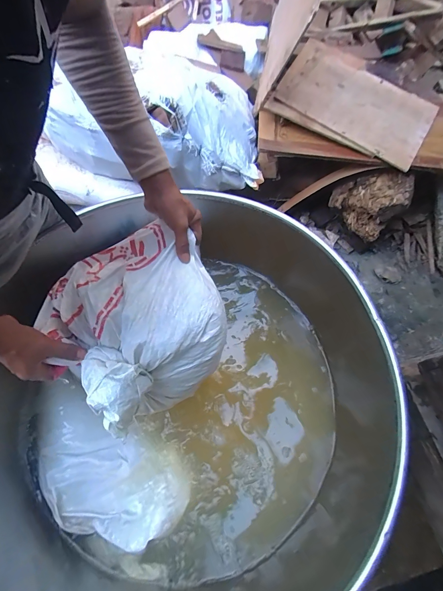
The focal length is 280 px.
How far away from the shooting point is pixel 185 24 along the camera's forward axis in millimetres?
1465

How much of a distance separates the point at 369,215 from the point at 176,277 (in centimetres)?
121.2

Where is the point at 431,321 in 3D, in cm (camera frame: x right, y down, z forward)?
(100.0, 12.3, 133.2)

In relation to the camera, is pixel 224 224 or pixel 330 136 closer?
pixel 224 224

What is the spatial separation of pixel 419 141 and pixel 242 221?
35.31 inches

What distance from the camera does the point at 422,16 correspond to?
138.3cm

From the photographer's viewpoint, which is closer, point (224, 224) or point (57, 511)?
point (57, 511)

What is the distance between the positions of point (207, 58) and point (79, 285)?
1.457m

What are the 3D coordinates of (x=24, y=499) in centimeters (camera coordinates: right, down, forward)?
(-39.0, 40.4, 55.5)

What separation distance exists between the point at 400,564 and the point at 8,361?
1.260 meters

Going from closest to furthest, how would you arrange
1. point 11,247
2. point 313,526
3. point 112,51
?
1. point 112,51
2. point 11,247
3. point 313,526

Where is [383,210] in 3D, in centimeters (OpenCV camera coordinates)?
(73.0, -38.5, 126.5)

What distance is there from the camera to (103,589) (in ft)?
1.755

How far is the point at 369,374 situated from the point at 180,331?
54.3cm

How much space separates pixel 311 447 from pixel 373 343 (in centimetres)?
29.9

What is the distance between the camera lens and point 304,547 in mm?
617

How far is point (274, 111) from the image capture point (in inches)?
48.99

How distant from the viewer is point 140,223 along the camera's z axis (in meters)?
0.770

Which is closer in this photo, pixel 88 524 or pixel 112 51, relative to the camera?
pixel 112 51

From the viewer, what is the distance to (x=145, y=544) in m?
0.552

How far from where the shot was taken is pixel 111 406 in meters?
0.394

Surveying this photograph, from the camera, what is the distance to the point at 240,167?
1242 millimetres

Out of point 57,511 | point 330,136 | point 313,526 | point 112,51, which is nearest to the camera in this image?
point 112,51
